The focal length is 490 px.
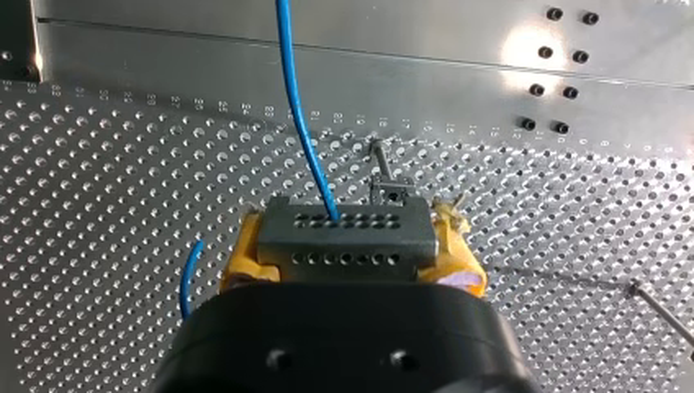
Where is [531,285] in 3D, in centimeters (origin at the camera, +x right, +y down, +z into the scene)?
(18.4, 7.6, 50.0)

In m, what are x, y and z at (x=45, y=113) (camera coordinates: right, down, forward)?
(-0.261, -0.083, 0.424)

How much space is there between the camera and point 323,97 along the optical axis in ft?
1.395

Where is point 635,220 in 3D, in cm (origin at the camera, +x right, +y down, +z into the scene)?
(27.5, 0.9, 47.5)

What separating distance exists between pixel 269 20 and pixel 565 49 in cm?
24.7

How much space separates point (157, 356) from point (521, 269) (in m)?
0.385

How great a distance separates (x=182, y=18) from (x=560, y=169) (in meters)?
0.353

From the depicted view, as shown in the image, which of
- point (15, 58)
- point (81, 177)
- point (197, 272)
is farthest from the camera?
point (197, 272)

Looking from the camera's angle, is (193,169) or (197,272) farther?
(197,272)

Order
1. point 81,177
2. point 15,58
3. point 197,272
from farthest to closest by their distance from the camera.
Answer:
point 197,272 → point 81,177 → point 15,58

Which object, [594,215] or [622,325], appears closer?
[594,215]

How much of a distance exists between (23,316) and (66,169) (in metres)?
0.172

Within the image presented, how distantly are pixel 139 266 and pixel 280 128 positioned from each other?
19.8cm

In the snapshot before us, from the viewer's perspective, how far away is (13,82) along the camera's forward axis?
1.358 ft

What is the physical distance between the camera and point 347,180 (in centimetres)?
45.4

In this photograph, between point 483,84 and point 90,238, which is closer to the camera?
point 483,84

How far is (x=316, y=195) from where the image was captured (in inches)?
18.08

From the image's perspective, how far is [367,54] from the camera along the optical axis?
41.3 cm

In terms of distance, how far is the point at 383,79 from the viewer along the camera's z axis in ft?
1.380

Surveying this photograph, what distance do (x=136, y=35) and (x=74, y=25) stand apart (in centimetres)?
4.9

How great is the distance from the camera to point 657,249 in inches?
19.22

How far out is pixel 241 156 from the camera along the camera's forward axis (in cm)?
44.4

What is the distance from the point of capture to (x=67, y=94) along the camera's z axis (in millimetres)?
419
